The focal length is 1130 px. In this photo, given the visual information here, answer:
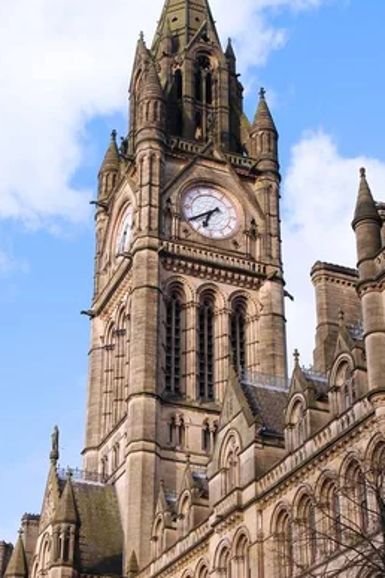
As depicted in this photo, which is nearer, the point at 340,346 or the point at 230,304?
the point at 340,346

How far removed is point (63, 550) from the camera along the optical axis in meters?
54.2

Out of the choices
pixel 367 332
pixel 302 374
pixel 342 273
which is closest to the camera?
pixel 367 332

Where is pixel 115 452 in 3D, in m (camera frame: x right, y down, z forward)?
(-4.26, 9.06, 62.55)

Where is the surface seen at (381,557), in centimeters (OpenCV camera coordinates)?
(321, 458, 1915)

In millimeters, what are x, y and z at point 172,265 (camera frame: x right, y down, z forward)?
(-1151, -1317, 64881)

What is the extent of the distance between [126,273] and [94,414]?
8588 millimetres

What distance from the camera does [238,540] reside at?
41378 millimetres

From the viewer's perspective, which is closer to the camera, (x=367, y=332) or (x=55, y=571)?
(x=367, y=332)

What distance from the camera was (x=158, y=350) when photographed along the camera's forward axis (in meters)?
61.6

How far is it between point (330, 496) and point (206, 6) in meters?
52.3

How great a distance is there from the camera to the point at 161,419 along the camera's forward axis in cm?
5950

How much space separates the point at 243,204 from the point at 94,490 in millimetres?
20025

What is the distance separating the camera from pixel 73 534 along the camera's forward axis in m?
54.7

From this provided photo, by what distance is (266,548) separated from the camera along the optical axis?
38.8 meters

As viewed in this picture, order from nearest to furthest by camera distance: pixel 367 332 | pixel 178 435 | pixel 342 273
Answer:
1. pixel 367 332
2. pixel 342 273
3. pixel 178 435

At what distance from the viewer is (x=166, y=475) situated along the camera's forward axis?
57.9 meters

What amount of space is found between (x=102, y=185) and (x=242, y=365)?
1893 cm

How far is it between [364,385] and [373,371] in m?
2.74

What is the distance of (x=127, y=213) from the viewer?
7026cm

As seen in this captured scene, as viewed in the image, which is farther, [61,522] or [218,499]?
[61,522]

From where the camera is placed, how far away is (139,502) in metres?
56.2

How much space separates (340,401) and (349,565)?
1737 cm
